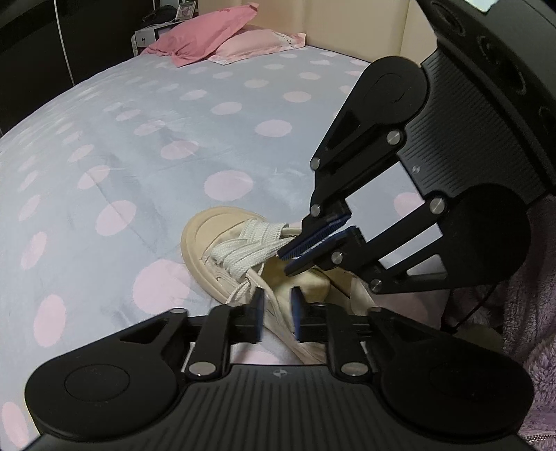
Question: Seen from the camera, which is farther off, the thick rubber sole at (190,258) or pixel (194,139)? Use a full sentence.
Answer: In terms of distance to the camera, between the thick rubber sole at (190,258) and pixel (194,139) the larger belongs to pixel (194,139).

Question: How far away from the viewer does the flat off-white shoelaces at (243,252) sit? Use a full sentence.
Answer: Seen from the camera, the flat off-white shoelaces at (243,252) lie at a depth of 21.2 centimetres.

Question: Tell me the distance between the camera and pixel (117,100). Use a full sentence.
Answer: Looking through the camera, pixel (117,100) is about 65.3 centimetres away.

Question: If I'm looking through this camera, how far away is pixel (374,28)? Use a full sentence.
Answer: The distance from the camera to pixel (374,28) comes out to 74.6 centimetres.

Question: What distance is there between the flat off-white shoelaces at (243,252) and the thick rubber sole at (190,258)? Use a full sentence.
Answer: Taking depth into account, the flat off-white shoelaces at (243,252) and the thick rubber sole at (190,258) are 7.4 centimetres apart.

